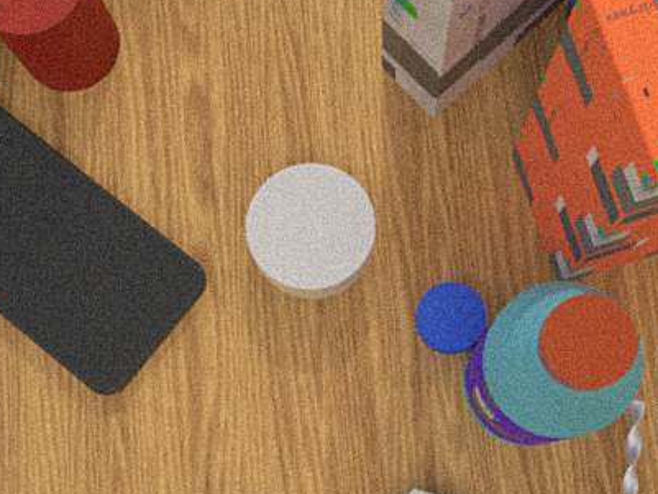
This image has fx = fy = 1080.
I'd like to know the distance between the bottle @ (553, 365) and the surface at (644, 13). [centimeters] 11.3
I'd like to know the distance between the surface at (639, 401) and the surface at (320, 256). [centimeters] 15.7
I'd like to know the distance between the surface at (498, 319) and the surface at (652, 420). [centimeters] 13.9
I'd like to know the distance between the surface at (273, 243) and the surface at (7, 215). [centimeters] 12.9
